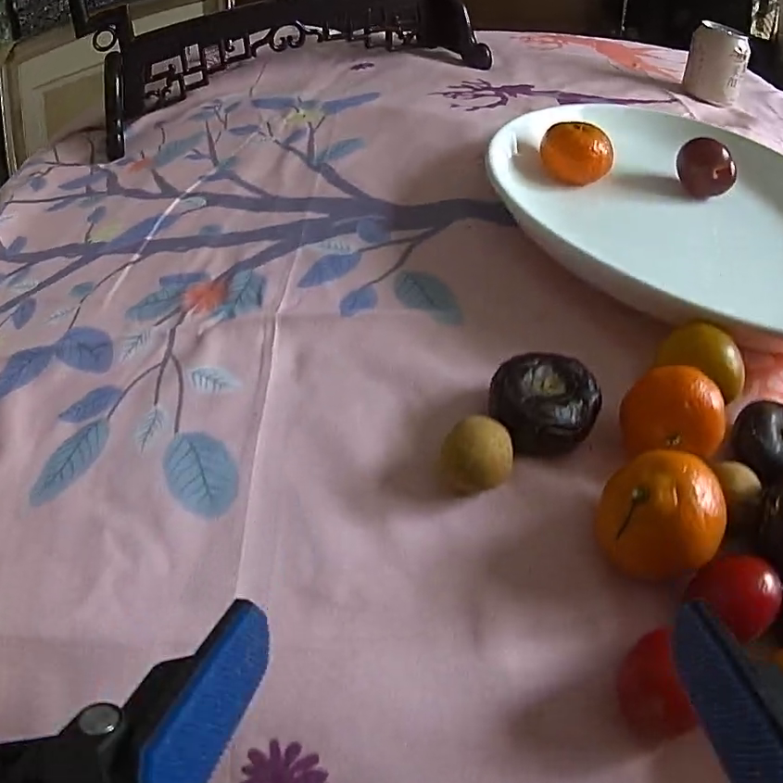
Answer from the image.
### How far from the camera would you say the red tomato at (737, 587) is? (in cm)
15.1

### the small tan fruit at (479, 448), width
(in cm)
2.4

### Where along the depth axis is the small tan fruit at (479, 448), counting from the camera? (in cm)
18.4

